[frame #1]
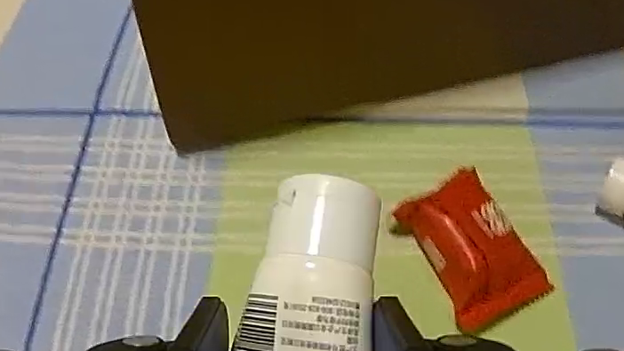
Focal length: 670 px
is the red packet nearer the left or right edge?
Right.
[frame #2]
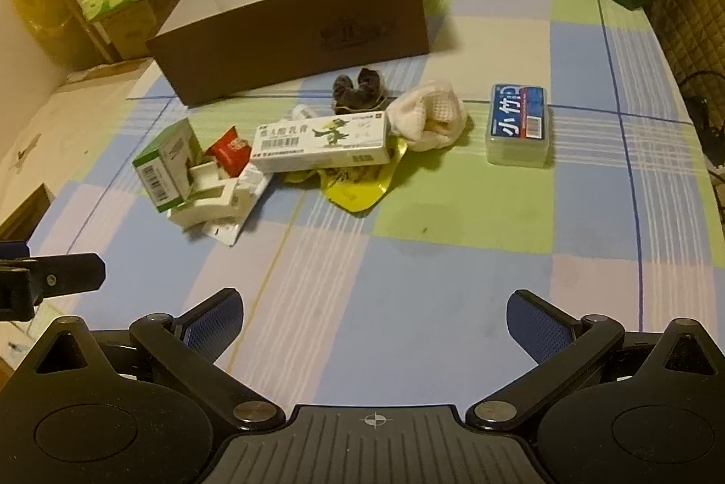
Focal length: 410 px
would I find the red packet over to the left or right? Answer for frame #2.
Left.
